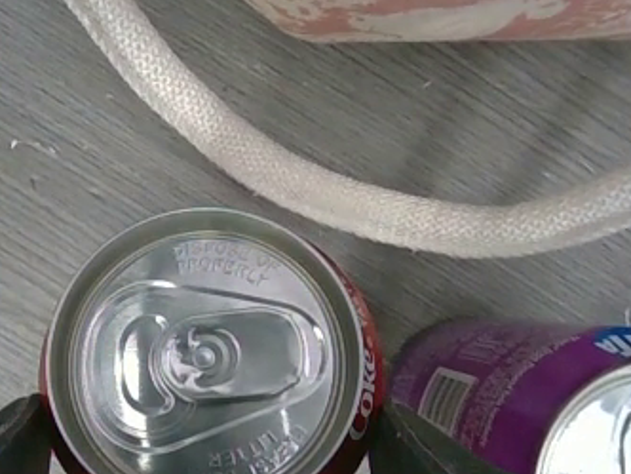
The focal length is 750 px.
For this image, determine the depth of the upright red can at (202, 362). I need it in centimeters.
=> 12.6 centimetres
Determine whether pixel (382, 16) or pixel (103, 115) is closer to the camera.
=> pixel (382, 16)
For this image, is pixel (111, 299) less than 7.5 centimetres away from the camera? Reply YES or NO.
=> NO
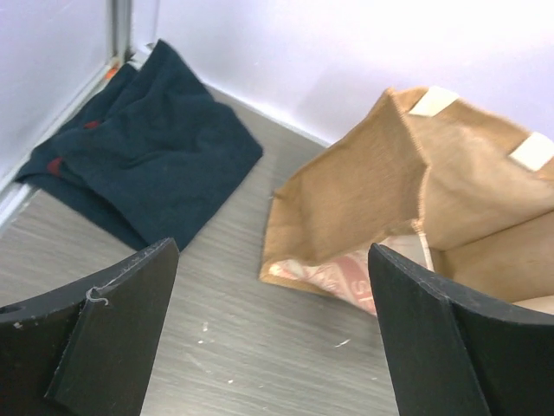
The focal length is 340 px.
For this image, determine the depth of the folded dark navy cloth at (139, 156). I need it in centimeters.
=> 42.1 centimetres
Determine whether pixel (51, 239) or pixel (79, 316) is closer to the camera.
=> pixel (79, 316)
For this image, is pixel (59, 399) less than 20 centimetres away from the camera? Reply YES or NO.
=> YES
